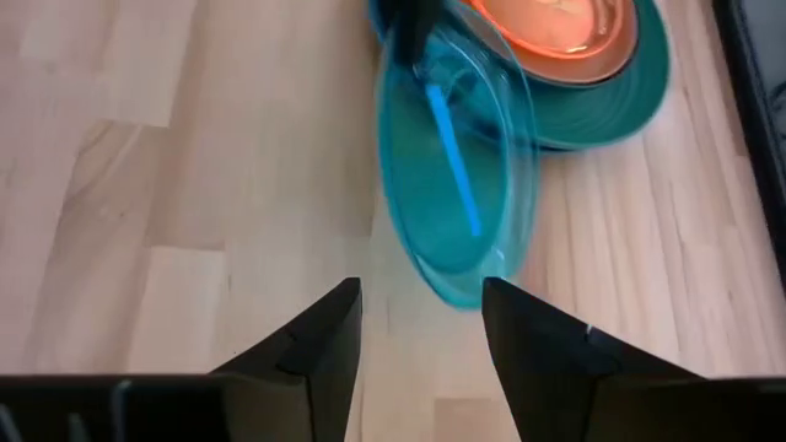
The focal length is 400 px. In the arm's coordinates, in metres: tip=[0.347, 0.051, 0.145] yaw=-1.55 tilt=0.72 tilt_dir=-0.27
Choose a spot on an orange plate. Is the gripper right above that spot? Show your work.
Orange plate: at (566, 30)
Going straight down, the gripper lands at: (348, 325)
Error right in the image ≈ 0.169 m
Error up in the image ≈ 0.242 m
Image right, in the arm's axes = (cos(yaw), sin(yaw)) = (cos(-1.55), sin(-1.55)) = (0.021, -1.000)
Image up, in the arm's axes = (-sin(yaw), cos(yaw)) = (1.000, 0.021)
Move = error right × image right + error up × image up = 0.169 × (0.021, -1.000) + 0.242 × (1.000, 0.021) = (0.246, -0.164) m
Goal = tip + move = (0.347, 0.051) + (0.246, -0.164) = (0.593, -0.113) m
Length of the move = √(0.246² + (-0.164)²) = 0.296 m
Lined up (within 0.02 m)? 0.296 ≥ 0.02, so no
